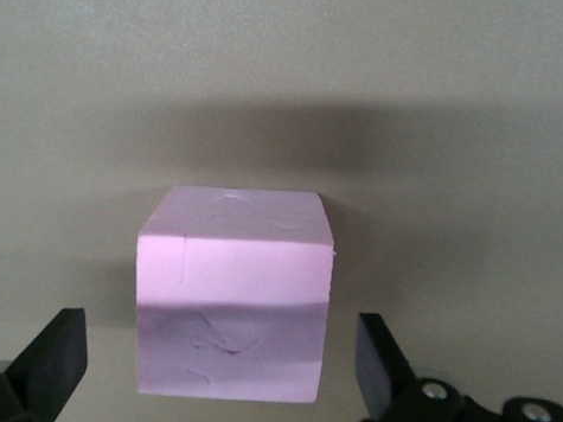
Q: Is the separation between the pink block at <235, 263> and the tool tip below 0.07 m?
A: yes
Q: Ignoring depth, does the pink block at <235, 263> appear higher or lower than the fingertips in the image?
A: higher
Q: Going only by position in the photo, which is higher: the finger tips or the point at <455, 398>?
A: the finger tips
